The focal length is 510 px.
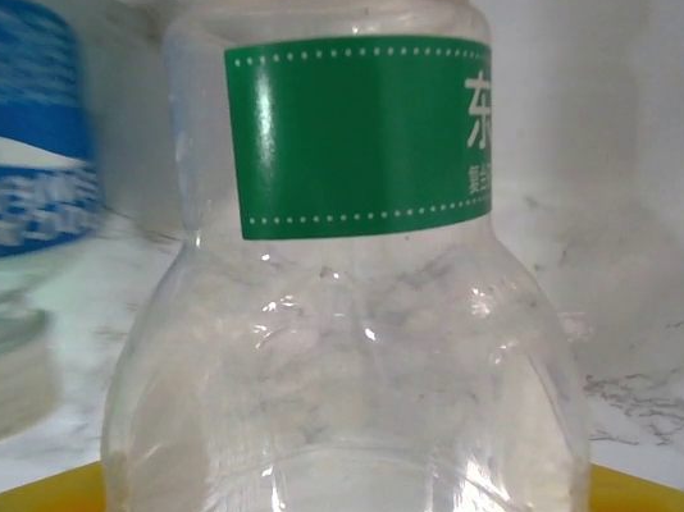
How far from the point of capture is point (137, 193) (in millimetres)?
135

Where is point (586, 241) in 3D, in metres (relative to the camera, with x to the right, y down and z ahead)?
(0.059, -0.004, 0.121)

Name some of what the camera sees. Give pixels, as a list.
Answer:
- clear green-labelled bottle [352, 284]

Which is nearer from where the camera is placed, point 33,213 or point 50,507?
point 50,507

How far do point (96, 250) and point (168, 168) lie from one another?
3.2cm

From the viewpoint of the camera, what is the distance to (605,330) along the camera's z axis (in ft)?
0.411

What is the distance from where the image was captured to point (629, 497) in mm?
68

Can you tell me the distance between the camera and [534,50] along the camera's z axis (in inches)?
4.46

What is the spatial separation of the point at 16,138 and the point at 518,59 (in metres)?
0.104

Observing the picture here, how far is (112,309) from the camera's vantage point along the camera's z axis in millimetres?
144

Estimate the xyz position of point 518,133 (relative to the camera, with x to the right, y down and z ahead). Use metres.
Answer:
(0.041, -0.029, 0.118)

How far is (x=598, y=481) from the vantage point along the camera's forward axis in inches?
2.83

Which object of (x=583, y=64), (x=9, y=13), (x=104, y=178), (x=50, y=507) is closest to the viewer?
(x=50, y=507)

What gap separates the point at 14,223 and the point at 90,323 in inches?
2.39

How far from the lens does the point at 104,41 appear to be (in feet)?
0.416

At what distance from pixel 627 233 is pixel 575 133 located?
0.027m

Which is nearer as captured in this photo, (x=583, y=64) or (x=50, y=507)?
(x=50, y=507)

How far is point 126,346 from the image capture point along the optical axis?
0.474 ft
